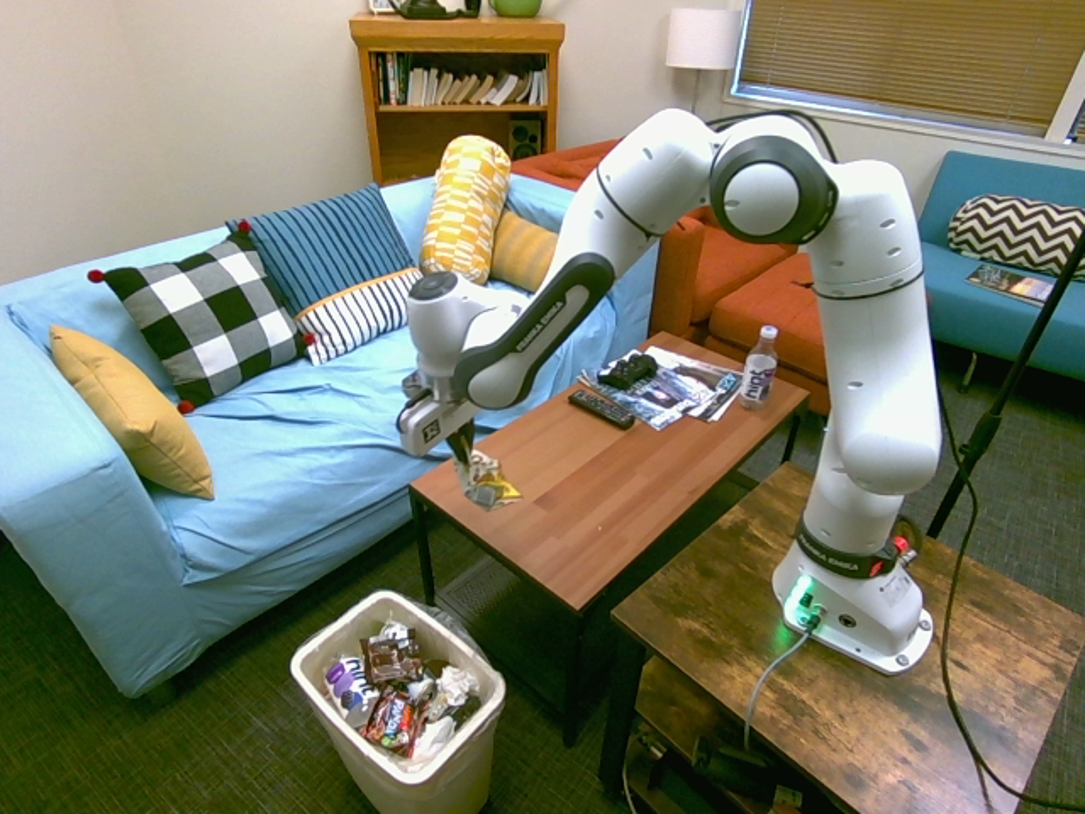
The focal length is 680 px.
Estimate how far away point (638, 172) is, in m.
0.712
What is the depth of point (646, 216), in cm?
73.4
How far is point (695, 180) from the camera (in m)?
0.720
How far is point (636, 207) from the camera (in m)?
0.727
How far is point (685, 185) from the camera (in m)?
0.718
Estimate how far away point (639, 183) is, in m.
0.715
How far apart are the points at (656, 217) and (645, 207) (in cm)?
2.0
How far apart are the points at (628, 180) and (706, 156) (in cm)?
8.6
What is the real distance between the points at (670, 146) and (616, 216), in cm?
8.9
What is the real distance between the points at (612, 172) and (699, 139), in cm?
9.5
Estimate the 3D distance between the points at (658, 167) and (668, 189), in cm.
2.6
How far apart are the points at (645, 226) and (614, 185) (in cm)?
5.6
